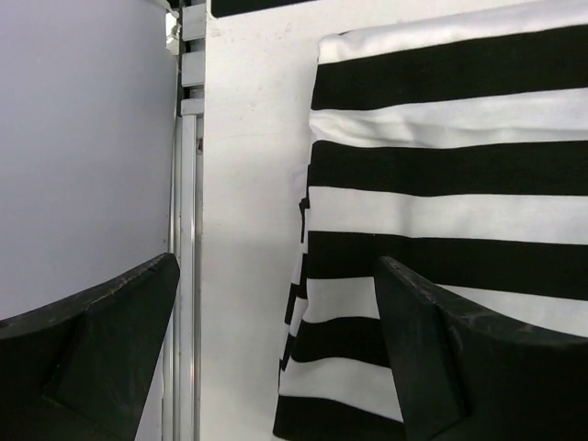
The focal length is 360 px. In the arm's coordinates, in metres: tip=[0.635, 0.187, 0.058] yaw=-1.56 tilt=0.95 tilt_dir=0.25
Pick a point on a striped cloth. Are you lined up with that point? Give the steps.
Striped cloth: at (447, 169)
Where the gripper would land, going straight down: (297, 259)
Offset right in the picture ≈ 0.068 m
Offset up in the picture ≈ 0.039 m
Picture right, in the arm's axes = (cos(yaw), sin(yaw)) = (cos(-1.56), sin(-1.56)) = (0.011, -1.000)
Picture up, in the arm's axes = (-sin(yaw), cos(yaw)) = (1.000, 0.011)
Move = offset right × picture right + offset up × picture up = 0.068 × (0.011, -1.000) + 0.039 × (1.000, 0.011) = (0.040, -0.068) m
Goal = tip + move = (0.635, 0.187) + (0.040, -0.068) = (0.675, 0.119) m
Distance to move = √(0.040² + (-0.068)²) = 0.079 m
Lined up (within 0.02 m)? 0.079 ≥ 0.02, so no
